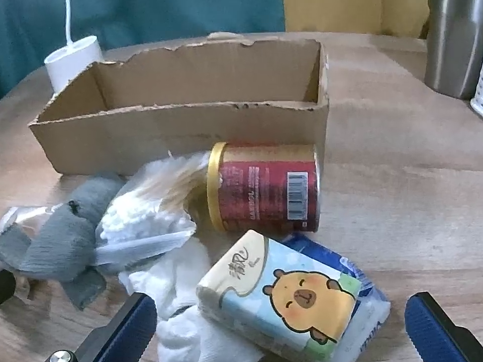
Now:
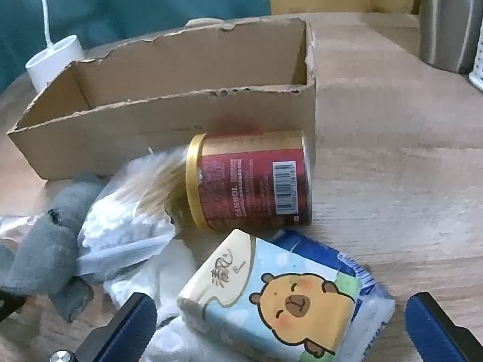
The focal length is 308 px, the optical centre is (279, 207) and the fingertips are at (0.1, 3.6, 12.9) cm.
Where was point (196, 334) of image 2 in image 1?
[210, 322]
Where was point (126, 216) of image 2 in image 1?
[148, 211]
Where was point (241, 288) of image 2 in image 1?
[255, 280]
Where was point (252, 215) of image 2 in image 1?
[265, 218]
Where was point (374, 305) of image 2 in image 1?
[371, 305]
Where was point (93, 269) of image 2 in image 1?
[110, 259]
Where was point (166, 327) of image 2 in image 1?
[181, 315]
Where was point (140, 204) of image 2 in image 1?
[162, 202]
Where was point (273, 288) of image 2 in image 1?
[283, 282]
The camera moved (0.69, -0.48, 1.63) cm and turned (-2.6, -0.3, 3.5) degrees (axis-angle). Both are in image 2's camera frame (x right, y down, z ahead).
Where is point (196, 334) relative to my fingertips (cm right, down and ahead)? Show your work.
Match in image 1: (210, 322)
Lens distortion: too large to triangulate
Estimated depth ≈ 11.9 cm
Right of the camera ≈ -3.5 cm
Down from the camera ≈ 5.4 cm
Offset = (right, down, depth) − fingertips = (-3.5, 5.4, 11.9) − (0.1, 3.6, 12.9) = (-3.6, 1.8, -1.0) cm
Would closing now pinch that exact spot? maybe
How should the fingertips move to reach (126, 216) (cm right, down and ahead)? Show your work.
Match in image 1: (148, 211)
Lens distortion: too large to triangulate
Estimated depth ≈ 14.5 cm
Right of the camera ≈ -8.0 cm
Down from the camera ≈ 0.4 cm
Offset = (right, down, depth) − fingertips = (-8.0, 0.4, 14.5) − (0.1, 3.6, 12.9) = (-8.1, -3.2, 1.6) cm
Would closing now pinch that exact spot? no
